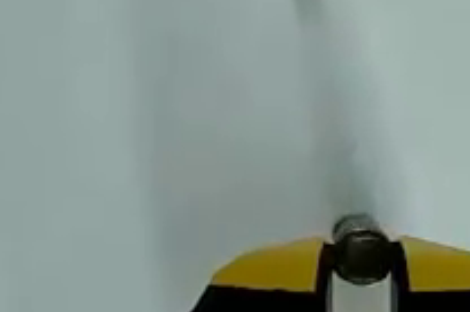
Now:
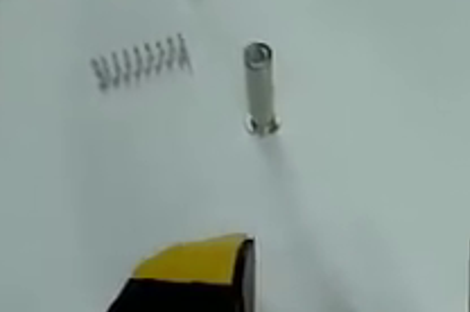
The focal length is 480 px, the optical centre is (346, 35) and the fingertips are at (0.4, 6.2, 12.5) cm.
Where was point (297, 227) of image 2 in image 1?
[321, 82]
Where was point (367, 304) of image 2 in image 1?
[379, 192]
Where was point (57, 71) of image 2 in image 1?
out of view
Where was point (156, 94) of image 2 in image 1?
out of view
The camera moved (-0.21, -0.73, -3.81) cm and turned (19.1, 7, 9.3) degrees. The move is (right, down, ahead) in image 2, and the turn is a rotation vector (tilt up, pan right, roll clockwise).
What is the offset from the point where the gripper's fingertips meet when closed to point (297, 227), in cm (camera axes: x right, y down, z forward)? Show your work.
Same point in image 1: (321, 82)
Lens distortion: too large to triangulate
Estimated depth: about 20.1 cm
Right of the camera: about -2.2 cm
Down from the camera: about 8.6 cm
From the fingertips = (right, down, depth) - fingertips = (-2.2, 8.6, 20.1) - (0.4, 6.2, 12.5) = (-2.6, 2.4, 7.6) cm
Between the fingers? no
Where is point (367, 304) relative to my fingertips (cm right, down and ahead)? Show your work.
Same point in image 1: (379, 192)
Lens distortion: too large to triangulate
Estimated depth: about 18.2 cm
Right of the camera: about 0.9 cm
Down from the camera: about 11.5 cm
From the fingertips = (right, down, depth) - fingertips = (0.9, 11.5, 18.2) - (0.4, 6.2, 12.5) = (0.5, 5.3, 5.7) cm
Between the fingers? no
